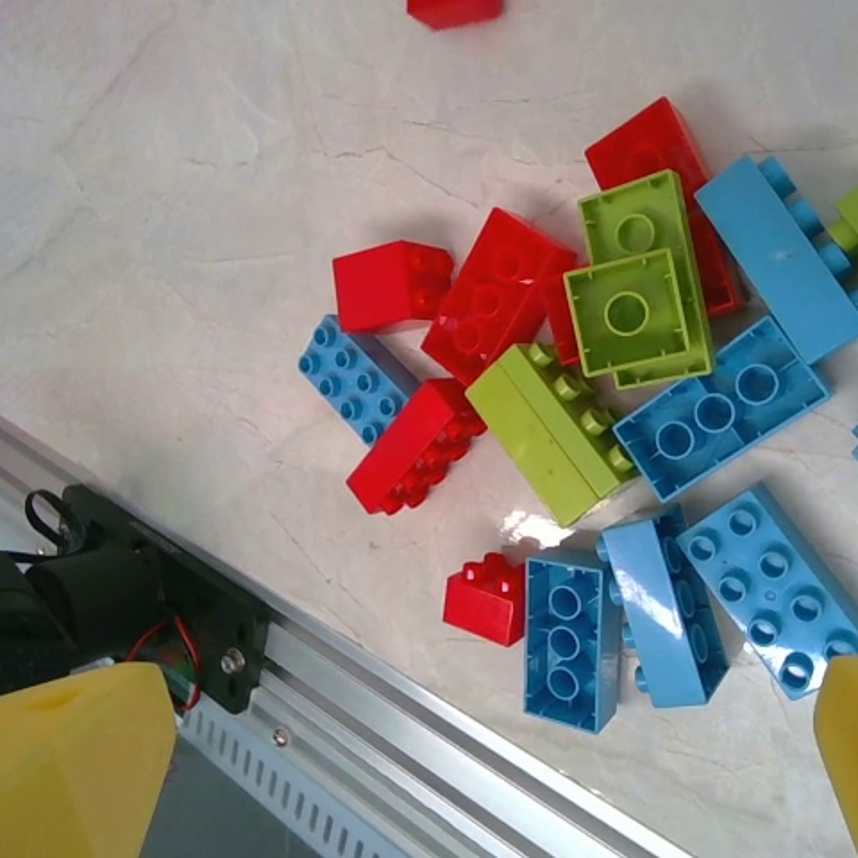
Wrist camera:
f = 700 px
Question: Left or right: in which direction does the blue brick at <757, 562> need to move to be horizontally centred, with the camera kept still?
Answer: left

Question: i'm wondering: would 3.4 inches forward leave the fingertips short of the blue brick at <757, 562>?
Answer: yes

